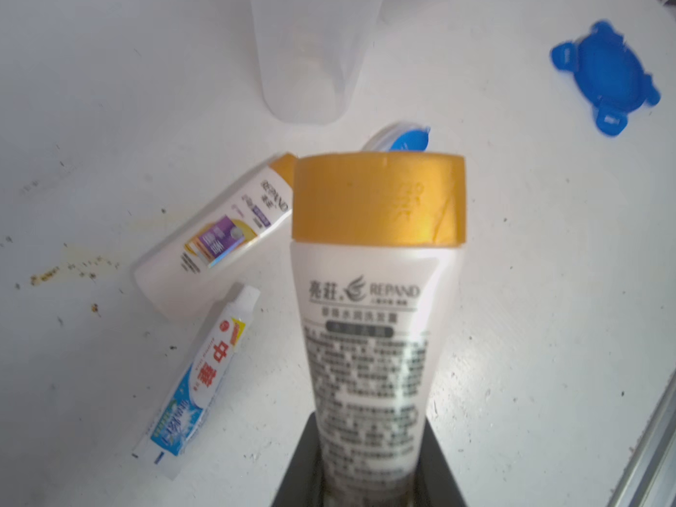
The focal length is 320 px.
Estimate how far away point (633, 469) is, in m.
0.249
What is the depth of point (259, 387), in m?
0.204
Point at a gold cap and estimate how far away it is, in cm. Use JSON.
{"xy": [367, 198], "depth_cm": 6.7}
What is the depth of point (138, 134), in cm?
22.2
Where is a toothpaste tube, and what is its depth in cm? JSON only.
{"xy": [176, 423], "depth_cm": 18.5}
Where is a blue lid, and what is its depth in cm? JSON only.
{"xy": [613, 80], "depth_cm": 33.0}
